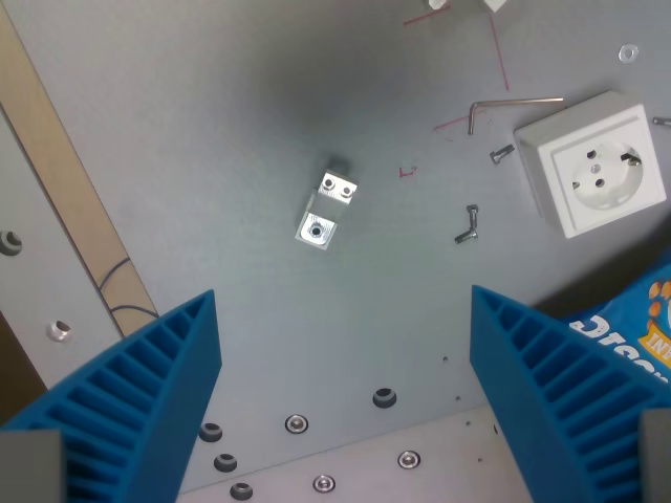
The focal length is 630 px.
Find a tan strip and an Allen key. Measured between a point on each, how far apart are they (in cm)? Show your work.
Tan strip: at (58, 168), depth: about 32.6 cm
Allen key: at (514, 102), depth: about 32.0 cm
Gap across the image: about 23.3 cm
Depth gap = 32.6 - 32.0 = 0.6 cm
Distance = sqrt(gap across the image^2 + depth gap^2) = sqrt(23.3^2 + 0.6^2) = 23.3 cm
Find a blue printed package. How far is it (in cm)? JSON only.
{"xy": [630, 326], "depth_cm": 33.2}
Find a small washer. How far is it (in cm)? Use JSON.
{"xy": [628, 51], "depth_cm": 31.3}
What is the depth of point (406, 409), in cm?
39.2
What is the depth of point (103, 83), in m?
0.310
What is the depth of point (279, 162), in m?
0.329
